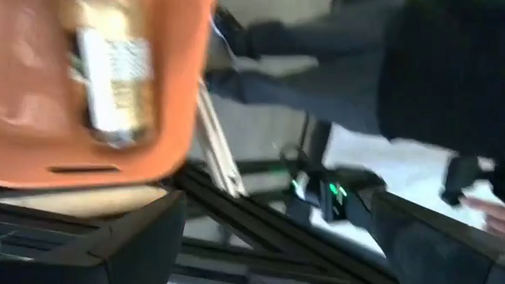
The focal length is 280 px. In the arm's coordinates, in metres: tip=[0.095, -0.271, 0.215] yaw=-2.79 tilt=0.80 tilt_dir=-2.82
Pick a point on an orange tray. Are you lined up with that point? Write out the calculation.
Orange tray: pixel (32, 128)
Where the gripper would land if it went straight down: (115, 126)
Gap right in the image ≈ -0.049 m
Gap up in the image ≈ 0.002 m
Image right, in the arm's axes = (cos(yaw), sin(yaw)) = (cos(-2.79), sin(-2.79)) = (-0.939, -0.344)
Image up, in the arm's axes = (-sin(yaw), cos(yaw)) = (0.344, -0.939)
Move = gap right × image right + gap up × image up = -0.049 × (-0.939, -0.344) + 0.002 × (0.344, -0.939) = (0.047, 0.015) m
Goal = tip + move = (0.095, -0.271) + (0.047, 0.015) = (0.142, -0.256) m
Distance to move = √(0.047² + 0.015²) = 0.049 m
Lined up (within 0.02 m)? 0.049 ≥ 0.02, so no
